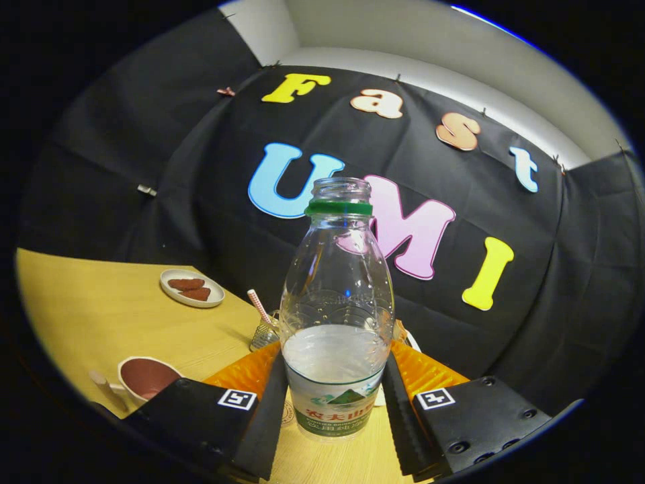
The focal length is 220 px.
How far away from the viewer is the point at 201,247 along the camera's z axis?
0.813m

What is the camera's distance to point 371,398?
9.3 cm

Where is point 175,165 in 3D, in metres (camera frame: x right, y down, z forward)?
(-0.717, -0.428, 0.833)

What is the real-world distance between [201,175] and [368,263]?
3.289ft

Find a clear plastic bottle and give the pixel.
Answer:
(337,296)

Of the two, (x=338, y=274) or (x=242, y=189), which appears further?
(x=242, y=189)

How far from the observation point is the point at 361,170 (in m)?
0.722

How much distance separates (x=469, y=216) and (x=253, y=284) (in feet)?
2.653

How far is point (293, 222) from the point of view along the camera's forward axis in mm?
719

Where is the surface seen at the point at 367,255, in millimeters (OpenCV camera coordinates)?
(21, 7, 98)

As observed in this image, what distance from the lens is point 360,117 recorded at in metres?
0.767

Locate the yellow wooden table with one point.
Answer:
(90,302)

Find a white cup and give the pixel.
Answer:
(145, 378)

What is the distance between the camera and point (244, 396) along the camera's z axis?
0.065 meters

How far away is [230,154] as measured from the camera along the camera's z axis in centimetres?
82.6

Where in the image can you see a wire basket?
(265,334)

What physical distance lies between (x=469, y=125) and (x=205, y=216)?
1.258 meters

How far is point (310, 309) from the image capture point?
0.094 m

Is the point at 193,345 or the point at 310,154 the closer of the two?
the point at 193,345

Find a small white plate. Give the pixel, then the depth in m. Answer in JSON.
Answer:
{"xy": [192, 288], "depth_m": 0.560}

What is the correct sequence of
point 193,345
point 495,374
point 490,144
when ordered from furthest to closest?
point 490,144, point 495,374, point 193,345

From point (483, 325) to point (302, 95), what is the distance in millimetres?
1367
